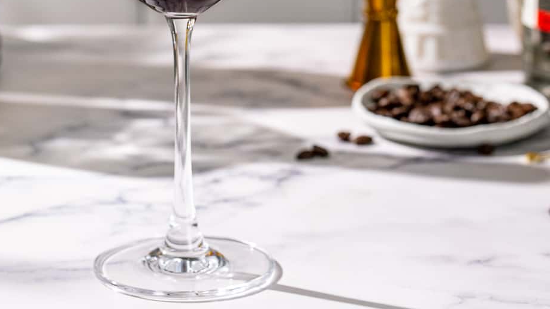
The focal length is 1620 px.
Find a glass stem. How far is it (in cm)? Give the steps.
Position in the image: (182, 176)
Opposite edges: (180, 20), (184, 257)
Size in the image = √((184 − 180)² + (257 − 20)²) = 237 px
Actual size ≈ 9.8 cm
Distance = focal length × actual size ÷ size in the image = 1620 × 9.8 ÷ 237 = 67.0 cm
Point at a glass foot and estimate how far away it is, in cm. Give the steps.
Position in the image: (187, 273)
Opposite edges: (93, 269), (279, 272)
Size in the image = √((279 − 93)² + (272 − 269)²) = 186 px
Actual size ≈ 7.6 cm
Distance = focal length × actual size ÷ size in the image = 1620 × 7.6 ÷ 186 = 66.2 cm
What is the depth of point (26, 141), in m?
0.832
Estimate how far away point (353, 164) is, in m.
0.795
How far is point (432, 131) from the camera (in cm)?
80.3
